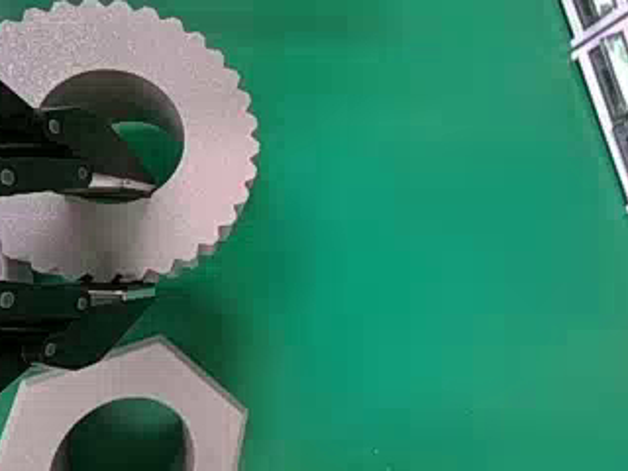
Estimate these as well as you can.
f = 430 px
Can you tell how far the gray nut @ (214, 407) is from the camera?
approx. 17.2 centimetres

Need depth of the spot at (342, 167) from the camera.
approx. 28.8 centimetres

If I'm looking through this camera, how far away is the spot at (144, 352)?
approx. 16.7 centimetres

